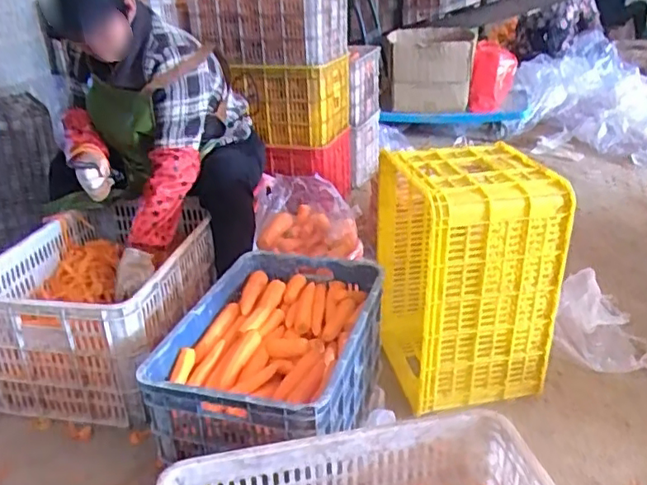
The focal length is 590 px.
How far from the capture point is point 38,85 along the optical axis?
2252mm

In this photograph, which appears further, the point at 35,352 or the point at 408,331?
the point at 408,331

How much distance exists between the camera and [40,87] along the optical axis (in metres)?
2.237

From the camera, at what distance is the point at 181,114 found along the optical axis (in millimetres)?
1548

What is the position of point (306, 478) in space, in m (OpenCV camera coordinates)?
(-0.026, 0.360, 0.900)

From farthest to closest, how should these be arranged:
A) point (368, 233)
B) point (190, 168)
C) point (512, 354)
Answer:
point (368, 233) > point (190, 168) > point (512, 354)

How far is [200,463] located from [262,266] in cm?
70.4

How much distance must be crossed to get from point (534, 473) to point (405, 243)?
765mm

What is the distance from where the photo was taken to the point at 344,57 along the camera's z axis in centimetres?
214.1

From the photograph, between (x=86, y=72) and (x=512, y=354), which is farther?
(x=86, y=72)

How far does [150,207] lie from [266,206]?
0.339m

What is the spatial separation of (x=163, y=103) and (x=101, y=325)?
24.95 inches

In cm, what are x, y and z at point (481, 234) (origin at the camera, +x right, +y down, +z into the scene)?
(30.4, -1.5, 113.8)

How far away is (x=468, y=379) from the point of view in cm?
129.2

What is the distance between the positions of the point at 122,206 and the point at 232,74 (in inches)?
24.21

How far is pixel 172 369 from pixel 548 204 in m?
0.796

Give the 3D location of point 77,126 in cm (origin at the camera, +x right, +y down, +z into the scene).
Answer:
(-71.6, -33.7, 171.7)

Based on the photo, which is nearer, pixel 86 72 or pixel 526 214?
pixel 526 214

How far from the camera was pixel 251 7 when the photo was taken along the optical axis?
1939 mm

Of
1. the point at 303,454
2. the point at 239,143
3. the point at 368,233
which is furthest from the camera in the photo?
the point at 368,233

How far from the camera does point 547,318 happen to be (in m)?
1.267

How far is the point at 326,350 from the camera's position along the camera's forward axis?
124.5cm

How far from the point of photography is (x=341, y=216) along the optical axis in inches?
63.46
